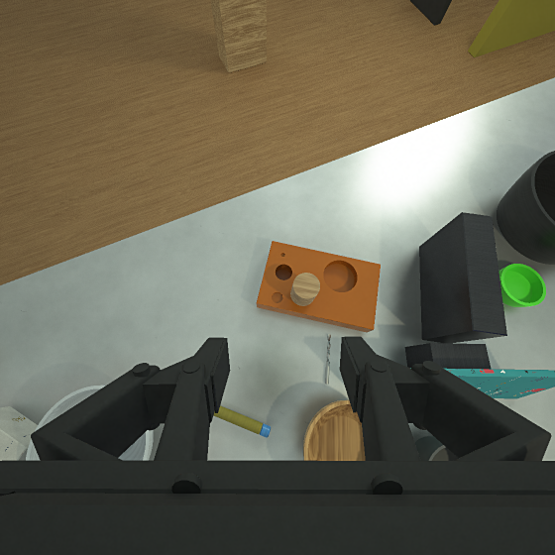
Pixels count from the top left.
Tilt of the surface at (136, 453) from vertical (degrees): 45
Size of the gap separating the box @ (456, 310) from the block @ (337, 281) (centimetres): 6
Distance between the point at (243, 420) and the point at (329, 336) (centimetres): 13
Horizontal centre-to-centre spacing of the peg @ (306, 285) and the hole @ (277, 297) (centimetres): 3
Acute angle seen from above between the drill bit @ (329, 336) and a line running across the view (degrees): 84
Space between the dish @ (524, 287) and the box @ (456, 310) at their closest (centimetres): 6
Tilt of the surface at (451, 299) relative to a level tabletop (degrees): 90
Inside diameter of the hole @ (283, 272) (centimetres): 2
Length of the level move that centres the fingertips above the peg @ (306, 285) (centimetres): 8
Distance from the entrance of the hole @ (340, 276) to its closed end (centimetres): 1
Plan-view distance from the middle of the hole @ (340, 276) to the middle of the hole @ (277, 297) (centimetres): 8
